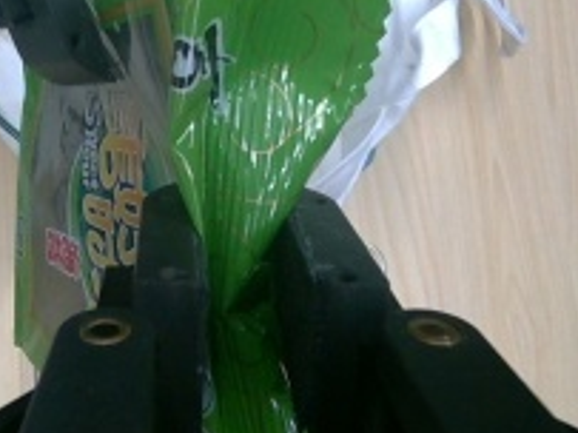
Please report the distance between the lens and the spot at pixel (439, 121). Report lengths in centimetres. Just the number. Answer: 41.2
From where this photo was taken, how far away is the spot at pixel (528, 331) in centimetres? Just the number. Answer: 42.3
I'd like the distance from the camera to the spot at pixel (419, 351). Report lengths in centimetres. Just the number. Answer: 7.1
What's the depth to the spot at pixel (123, 146) in centimetres? Just the number. Answer: 11.5
Of the spot at pixel (195, 24) and the spot at pixel (49, 101), which is a longer way from the camera? Answer: spot at pixel (49, 101)
